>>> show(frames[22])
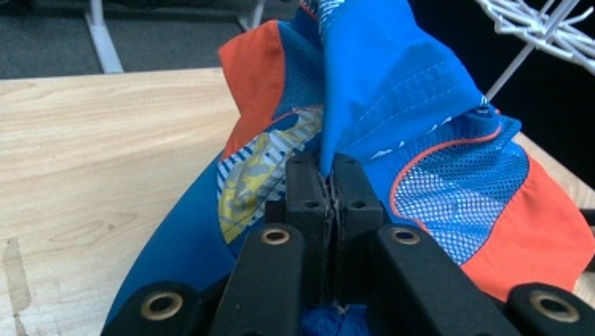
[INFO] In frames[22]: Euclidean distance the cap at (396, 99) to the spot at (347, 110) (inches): 1.1
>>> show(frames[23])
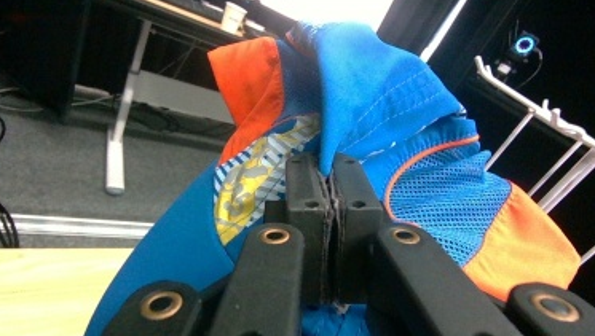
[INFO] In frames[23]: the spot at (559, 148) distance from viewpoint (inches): 45.8
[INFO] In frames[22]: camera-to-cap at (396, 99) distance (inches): 5.6
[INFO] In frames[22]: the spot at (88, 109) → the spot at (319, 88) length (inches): 11.3
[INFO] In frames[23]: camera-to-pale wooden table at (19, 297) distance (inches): 14.0
